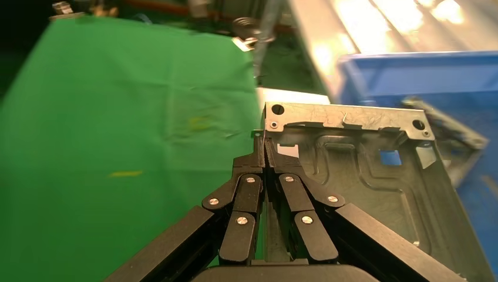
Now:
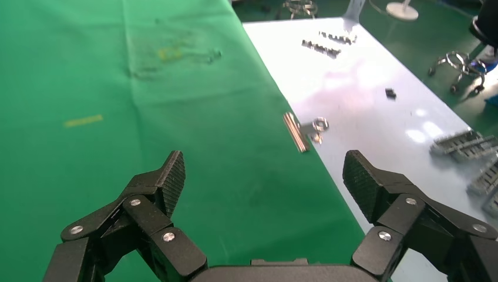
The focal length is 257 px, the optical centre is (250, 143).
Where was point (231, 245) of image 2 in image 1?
out of view
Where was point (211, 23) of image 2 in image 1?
[235, 98]
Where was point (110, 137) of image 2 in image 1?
[144, 191]
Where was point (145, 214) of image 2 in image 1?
on the gripper
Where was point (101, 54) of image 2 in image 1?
[148, 113]
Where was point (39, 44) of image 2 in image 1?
[104, 94]
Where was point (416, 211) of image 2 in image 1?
on the gripper
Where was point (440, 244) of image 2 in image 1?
on the gripper
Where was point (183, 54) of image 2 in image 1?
[208, 126]
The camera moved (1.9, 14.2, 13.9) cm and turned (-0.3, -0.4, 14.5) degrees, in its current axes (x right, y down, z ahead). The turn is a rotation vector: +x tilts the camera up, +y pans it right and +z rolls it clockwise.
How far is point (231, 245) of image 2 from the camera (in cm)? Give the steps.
Match in image 1: out of view, so can't triangulate
Depth by eye: about 26.8 cm
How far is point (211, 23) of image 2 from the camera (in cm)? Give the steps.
Match in image 1: (235, 98)
Lens distortion: small
Without the rotation = (235, 98) rotated by (0.3, 0.4, -14.5) degrees = (226, 102)
Shift in y = 102 - 23 = 79 px
Pixels from centre = 102 - 143 = -41 px
Depth = (focal length * move down - pixels from centre * move ahead) / shift = (257 * 14.2 - (-41) * 13.9) / 79 = (3649.4 - (-569.9)) / 79 = 4219.3 / 79 = 53.4 cm
